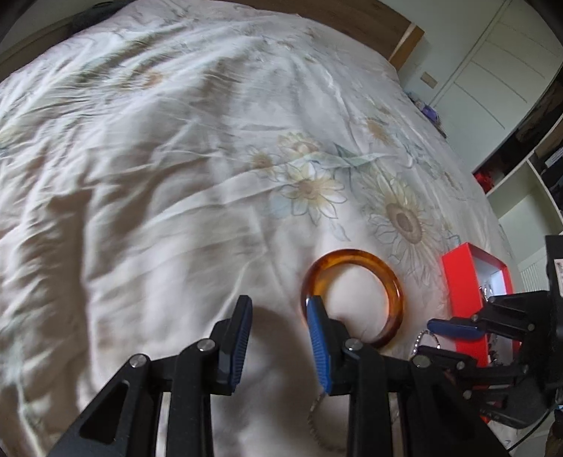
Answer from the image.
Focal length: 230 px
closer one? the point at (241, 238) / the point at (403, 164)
point at (241, 238)
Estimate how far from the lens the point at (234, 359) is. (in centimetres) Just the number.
7
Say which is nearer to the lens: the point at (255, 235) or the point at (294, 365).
point at (294, 365)
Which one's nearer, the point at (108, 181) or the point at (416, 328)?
point at (108, 181)
